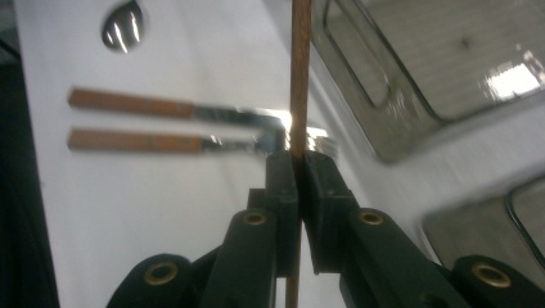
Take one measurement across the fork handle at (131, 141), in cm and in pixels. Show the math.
True span ≈ 9.8 cm
Edge pixels: (68, 138), (200, 146)
Span in the image = √((200 − 68)² + (146 − 138)²) = 132 px
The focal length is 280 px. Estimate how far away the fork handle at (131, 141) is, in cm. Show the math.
Distance = focal length × true span / span in the image = 280 × 9.8 / 132 = 20.8 cm
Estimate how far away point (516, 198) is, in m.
0.204
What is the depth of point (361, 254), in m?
0.060
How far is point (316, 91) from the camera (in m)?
0.234
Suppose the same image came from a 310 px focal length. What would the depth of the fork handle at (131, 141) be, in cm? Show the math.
Distance = focal length × true span / span in the image = 310 × 9.8 / 132 = 23.0 cm
